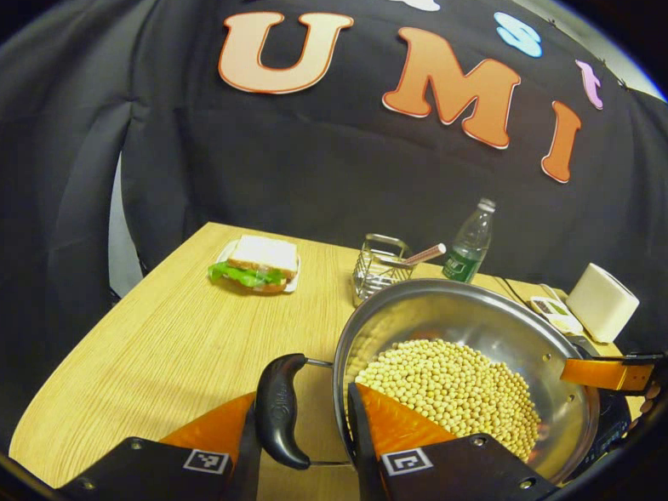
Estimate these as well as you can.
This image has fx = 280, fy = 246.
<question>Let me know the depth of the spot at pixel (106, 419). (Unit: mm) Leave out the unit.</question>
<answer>130</answer>
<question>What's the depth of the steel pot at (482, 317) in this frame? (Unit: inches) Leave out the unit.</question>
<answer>10.3</answer>
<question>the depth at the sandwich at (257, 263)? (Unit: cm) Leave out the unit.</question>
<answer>38.3</answer>
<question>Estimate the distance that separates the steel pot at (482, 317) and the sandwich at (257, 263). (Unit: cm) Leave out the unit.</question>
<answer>30.9</answer>
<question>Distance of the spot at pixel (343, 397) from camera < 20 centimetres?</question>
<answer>yes</answer>
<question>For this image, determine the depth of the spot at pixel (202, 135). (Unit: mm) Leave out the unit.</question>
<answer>598</answer>
